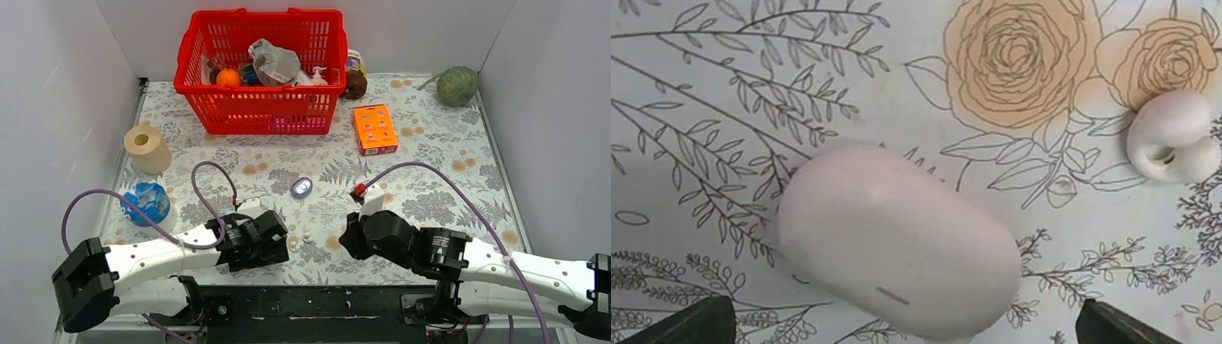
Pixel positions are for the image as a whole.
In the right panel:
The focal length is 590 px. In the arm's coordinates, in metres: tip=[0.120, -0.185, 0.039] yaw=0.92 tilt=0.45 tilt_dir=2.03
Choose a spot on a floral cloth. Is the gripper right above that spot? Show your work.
Floral cloth: at (666, 27)
Spot straight below the gripper: (904, 313)
Gap right in the picture ≈ -0.049 m
Gap up in the picture ≈ 0.067 m
Picture right, in the arm's axes = (cos(yaw), sin(yaw)) = (cos(0.92), sin(0.92)) = (0.606, 0.796)
Picture up, in the arm's axes = (-sin(yaw), cos(yaw)) = (-0.796, 0.606)
Move = gap right × picture right + gap up × picture up = -0.049 × (0.606, 0.796) + 0.067 × (-0.796, 0.606) = (-0.083, 0.002) m
Target = tip + move = (0.120, -0.185) + (-0.083, 0.002) = (0.037, -0.183) m
Distance to move = √((-0.083)² + 0.002²) = 0.083 m
Lined up (within 0.02 m)? 0.083 ≥ 0.02, so no
